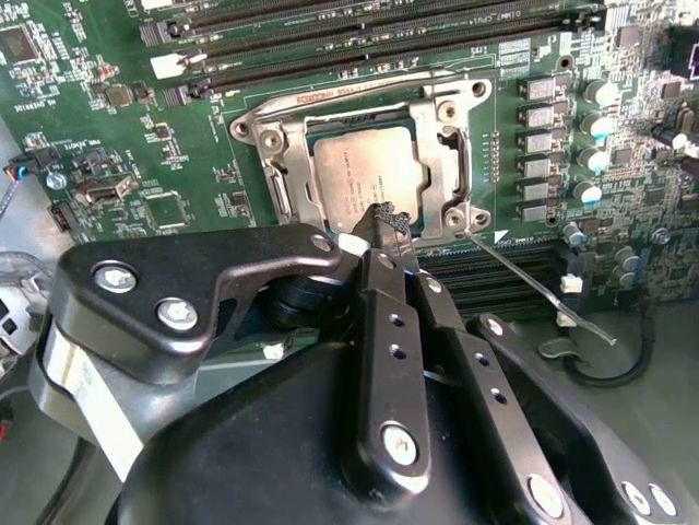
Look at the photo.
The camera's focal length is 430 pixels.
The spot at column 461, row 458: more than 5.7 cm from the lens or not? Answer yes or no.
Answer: yes
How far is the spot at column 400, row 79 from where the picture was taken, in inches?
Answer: 6.5 in
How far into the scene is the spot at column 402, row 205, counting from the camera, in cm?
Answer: 18.5 cm
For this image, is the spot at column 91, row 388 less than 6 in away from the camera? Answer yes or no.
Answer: yes
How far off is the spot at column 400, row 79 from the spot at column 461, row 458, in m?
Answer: 0.137 m
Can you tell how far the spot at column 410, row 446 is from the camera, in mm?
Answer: 64 mm
